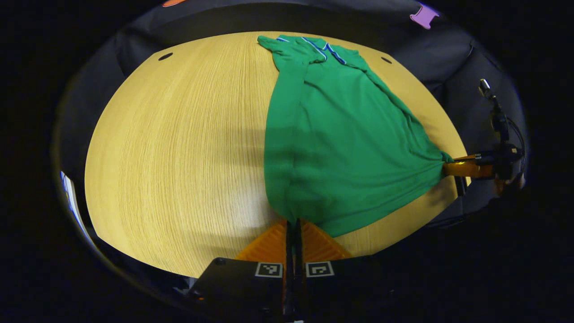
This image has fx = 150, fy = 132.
- the surface at 198,99 distance to camera: 185 mm
